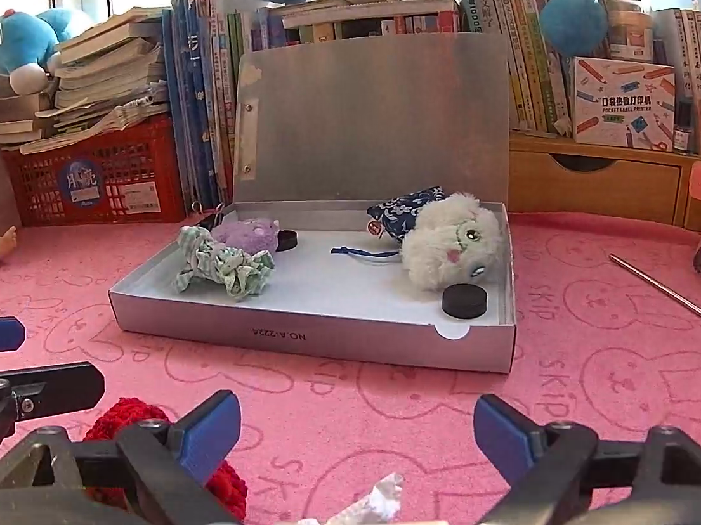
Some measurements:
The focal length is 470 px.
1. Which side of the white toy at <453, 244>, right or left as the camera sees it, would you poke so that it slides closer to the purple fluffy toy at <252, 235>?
Right.
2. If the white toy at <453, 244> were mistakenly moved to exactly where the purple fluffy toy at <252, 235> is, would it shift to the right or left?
Left.
